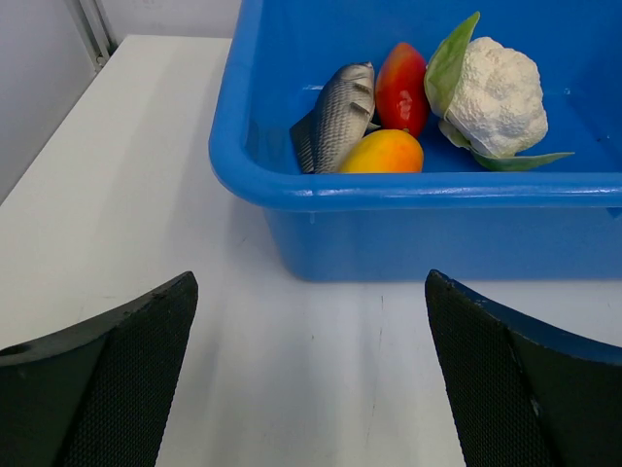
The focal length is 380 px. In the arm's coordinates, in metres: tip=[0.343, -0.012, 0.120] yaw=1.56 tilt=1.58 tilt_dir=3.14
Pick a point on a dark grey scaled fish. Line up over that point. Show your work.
Dark grey scaled fish: at (340, 116)
Going straight down, the gripper lands at: (307, 366)
Gap right in the picture: about 0.028 m
Gap up in the picture: about 0.209 m
Picture right, in the arm's axes = (cos(yaw), sin(yaw)) = (cos(1.56), sin(1.56)) = (0.011, 1.000)
Picture up, in the arm's axes = (-sin(yaw), cos(yaw)) = (-1.000, 0.011)
Move = gap right * picture right + gap up * picture up = 0.028 * (0.011, 1.000) + 0.209 * (-1.000, 0.011) = (-0.209, 0.030) m
Target = tip + move = (0.343, -0.012) + (-0.209, 0.030) = (0.134, 0.018) m
Length of the move = sqrt((-0.209)^2 + 0.030^2) = 0.211 m
Lined up already (within 0.02 m)? 0.211 >= 0.02, so no
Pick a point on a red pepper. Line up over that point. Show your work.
Red pepper: at (403, 88)
Going straight down, the gripper lands at: (307, 366)
Gap right in the picture: about 0.085 m
Gap up in the picture: about 0.234 m
Picture right, in the arm's axes = (cos(yaw), sin(yaw)) = (cos(1.56), sin(1.56)) = (0.011, 1.000)
Picture up, in the arm's axes = (-sin(yaw), cos(yaw)) = (-1.000, 0.011)
Move = gap right * picture right + gap up * picture up = 0.085 * (0.011, 1.000) + 0.234 * (-1.000, 0.011) = (-0.233, 0.088) m
Target = tip + move = (0.343, -0.012) + (-0.233, 0.088) = (0.110, 0.076) m
Length of the move = sqrt((-0.233)^2 + 0.088^2) = 0.249 m
Lined up already (within 0.02 m)? 0.249 >= 0.02, so no
